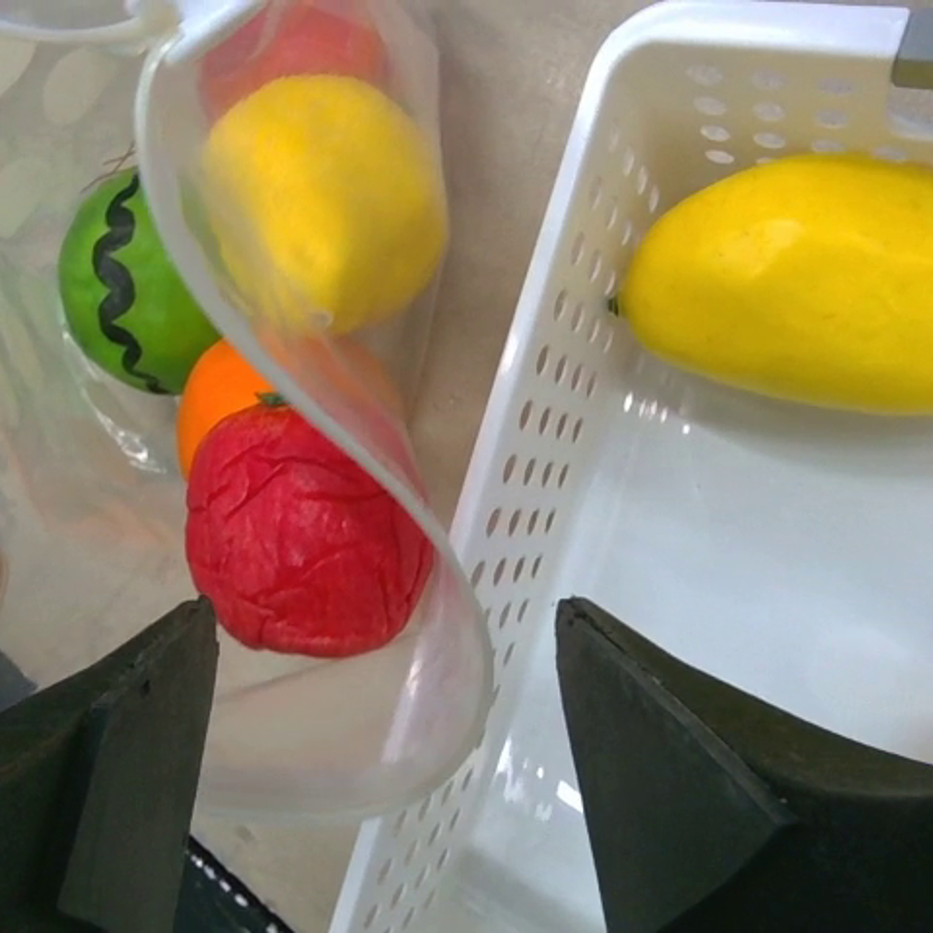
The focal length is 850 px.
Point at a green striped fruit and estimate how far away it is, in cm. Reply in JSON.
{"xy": [137, 321], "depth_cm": 27.9}
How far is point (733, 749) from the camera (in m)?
0.081
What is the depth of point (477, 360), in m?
0.306
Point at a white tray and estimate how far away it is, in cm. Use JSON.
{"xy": [922, 574], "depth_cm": 24.0}
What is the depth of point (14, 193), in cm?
41.7
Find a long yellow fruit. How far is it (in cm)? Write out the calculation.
Pixel: (858, 282)
Edges: (867, 411), (908, 165)
Apparent span = √((908 − 867)² + (411 − 165)²) = 249 px
Real span ≈ 6.1 cm
Depth = focal length × real span / apparent span = 850 × 6.1 / 249 = 20.8 cm
